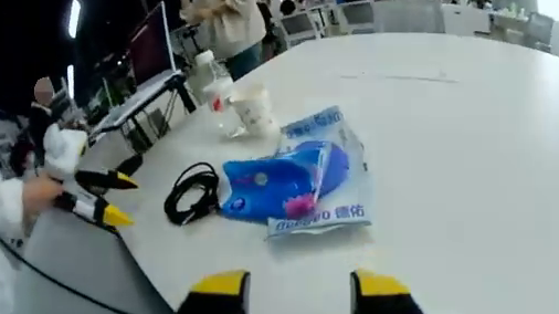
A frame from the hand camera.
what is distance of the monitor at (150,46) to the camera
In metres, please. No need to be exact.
The camera is 0.57 m from the monitor at (150,46).

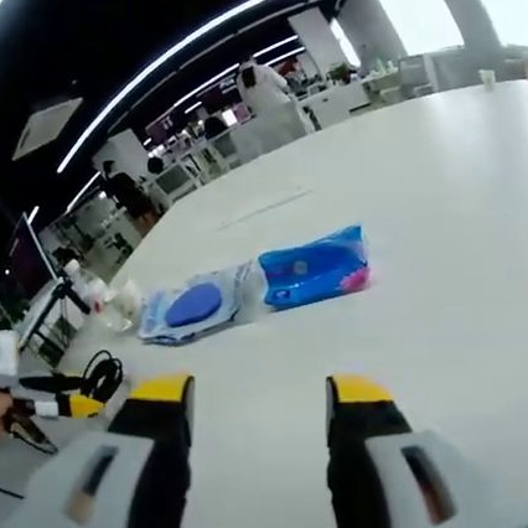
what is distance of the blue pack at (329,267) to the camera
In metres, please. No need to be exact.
The camera is 0.30 m from the blue pack at (329,267).

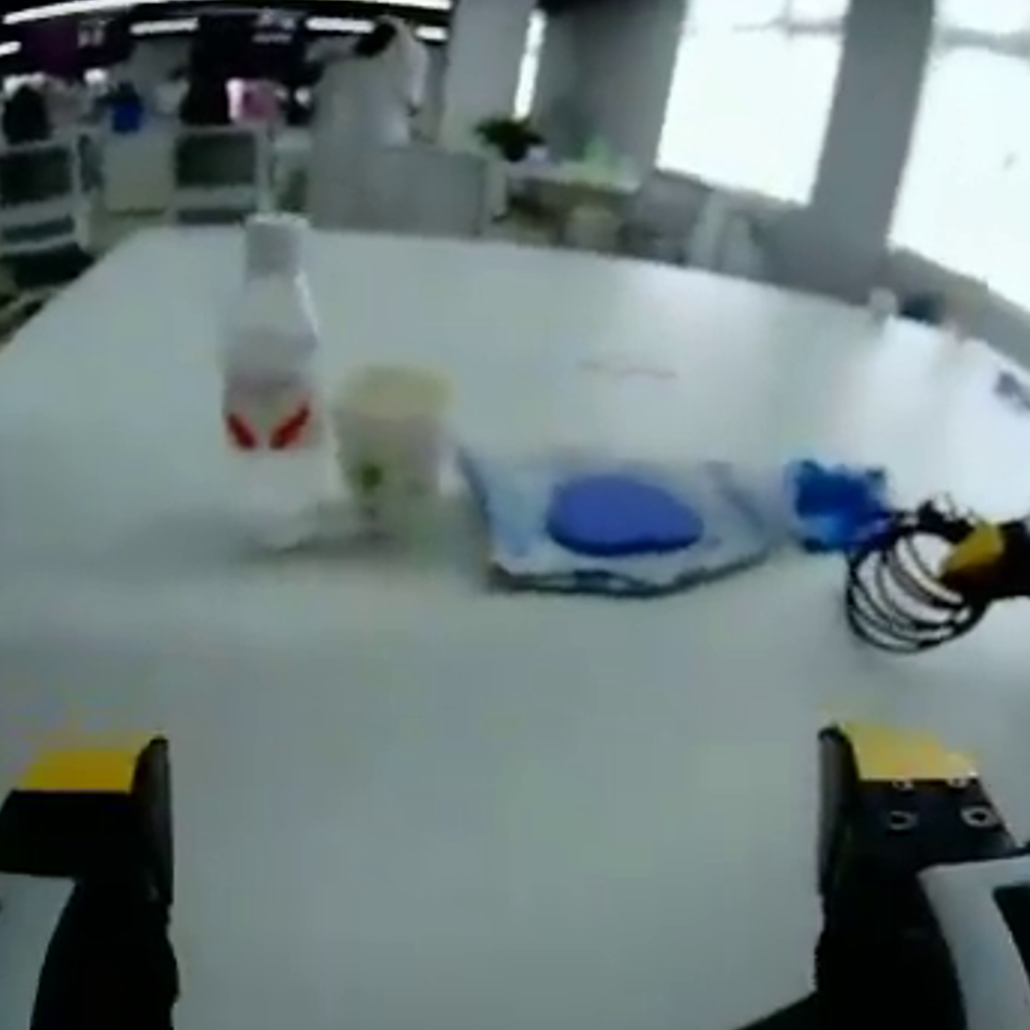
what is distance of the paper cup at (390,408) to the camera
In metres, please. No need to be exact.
The camera is 0.35 m from the paper cup at (390,408).

